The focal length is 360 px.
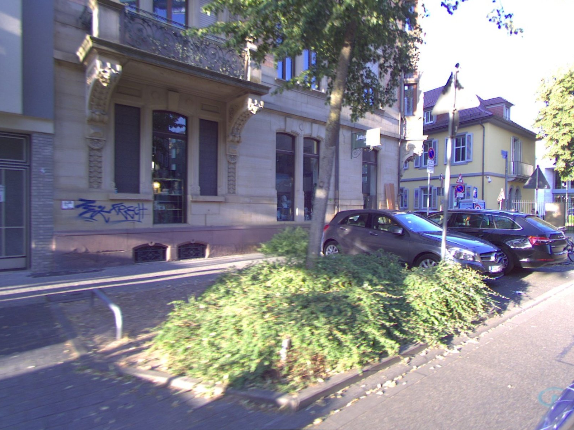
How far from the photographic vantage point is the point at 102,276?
23.9 feet

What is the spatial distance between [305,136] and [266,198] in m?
2.82

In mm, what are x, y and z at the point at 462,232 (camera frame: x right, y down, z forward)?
(3616, 343, 7301)

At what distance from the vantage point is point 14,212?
7.67 meters

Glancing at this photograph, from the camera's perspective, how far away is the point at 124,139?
8.71 meters

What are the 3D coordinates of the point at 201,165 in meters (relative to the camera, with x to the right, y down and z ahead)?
(-2.39, -1.34, 10.00)

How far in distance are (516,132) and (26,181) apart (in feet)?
106

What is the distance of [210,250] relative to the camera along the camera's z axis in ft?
32.8

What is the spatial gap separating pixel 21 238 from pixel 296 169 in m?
14.0

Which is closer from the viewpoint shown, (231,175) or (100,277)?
(100,277)

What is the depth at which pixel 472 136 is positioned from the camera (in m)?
26.3

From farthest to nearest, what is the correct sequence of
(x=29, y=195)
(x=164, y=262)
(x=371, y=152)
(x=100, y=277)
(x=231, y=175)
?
(x=371, y=152)
(x=231, y=175)
(x=164, y=262)
(x=29, y=195)
(x=100, y=277)

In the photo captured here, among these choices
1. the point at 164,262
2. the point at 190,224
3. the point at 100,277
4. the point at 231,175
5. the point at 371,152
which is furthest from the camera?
the point at 371,152

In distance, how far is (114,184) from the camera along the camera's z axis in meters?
8.49

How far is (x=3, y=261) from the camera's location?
7.53m

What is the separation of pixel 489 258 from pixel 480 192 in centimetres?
2207

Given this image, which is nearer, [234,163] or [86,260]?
[86,260]

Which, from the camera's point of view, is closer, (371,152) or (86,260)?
(86,260)

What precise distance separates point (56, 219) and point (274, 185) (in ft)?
19.6

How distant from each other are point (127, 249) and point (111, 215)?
87cm

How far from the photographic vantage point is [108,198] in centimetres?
839

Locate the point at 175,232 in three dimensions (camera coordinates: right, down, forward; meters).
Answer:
(-2.90, 0.43, 9.33)

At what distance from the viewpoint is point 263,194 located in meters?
11.2
